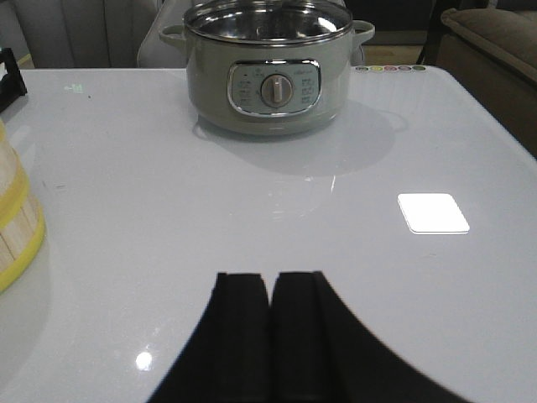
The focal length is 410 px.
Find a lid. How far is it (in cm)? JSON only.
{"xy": [273, 23], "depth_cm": 65.1}
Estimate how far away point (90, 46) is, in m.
1.424
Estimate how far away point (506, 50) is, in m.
1.234
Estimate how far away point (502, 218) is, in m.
0.459
